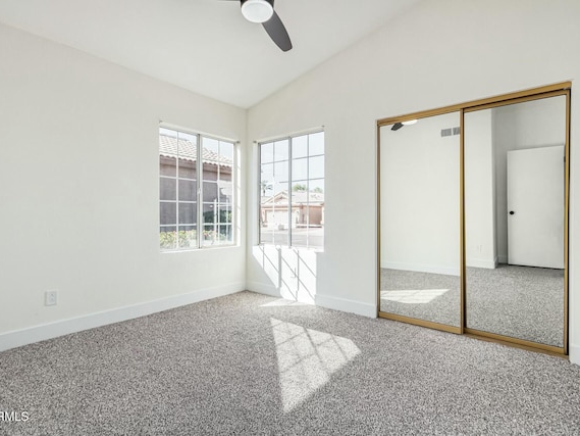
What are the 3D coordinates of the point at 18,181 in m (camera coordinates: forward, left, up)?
(2.63, 2.17, 0.29)

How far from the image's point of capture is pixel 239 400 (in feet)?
6.32

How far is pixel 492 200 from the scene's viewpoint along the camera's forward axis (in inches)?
119

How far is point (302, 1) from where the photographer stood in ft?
9.21

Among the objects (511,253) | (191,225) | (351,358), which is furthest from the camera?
(191,225)

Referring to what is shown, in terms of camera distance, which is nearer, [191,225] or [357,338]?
[357,338]

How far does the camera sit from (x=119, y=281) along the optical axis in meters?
3.31

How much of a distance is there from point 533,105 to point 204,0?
8.90 ft

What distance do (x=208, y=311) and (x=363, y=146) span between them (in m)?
2.43

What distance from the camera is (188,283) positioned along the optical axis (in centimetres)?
394

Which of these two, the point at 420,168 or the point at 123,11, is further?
the point at 420,168

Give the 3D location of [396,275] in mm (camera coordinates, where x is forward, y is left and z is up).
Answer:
(3462, -1080, -584)

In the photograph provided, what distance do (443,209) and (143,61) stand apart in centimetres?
322

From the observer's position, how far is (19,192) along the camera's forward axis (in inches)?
104

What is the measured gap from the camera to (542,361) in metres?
2.48

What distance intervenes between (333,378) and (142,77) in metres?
3.33

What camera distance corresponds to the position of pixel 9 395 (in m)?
1.95

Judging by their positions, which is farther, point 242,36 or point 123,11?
point 242,36

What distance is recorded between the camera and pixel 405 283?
3.44 meters

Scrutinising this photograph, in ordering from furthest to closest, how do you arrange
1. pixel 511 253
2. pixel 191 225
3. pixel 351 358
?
1. pixel 191 225
2. pixel 511 253
3. pixel 351 358

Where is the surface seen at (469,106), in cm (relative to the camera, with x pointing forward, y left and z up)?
(299, -157, 97)

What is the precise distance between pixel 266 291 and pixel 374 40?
3.17 meters

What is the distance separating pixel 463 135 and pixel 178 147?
9.78ft
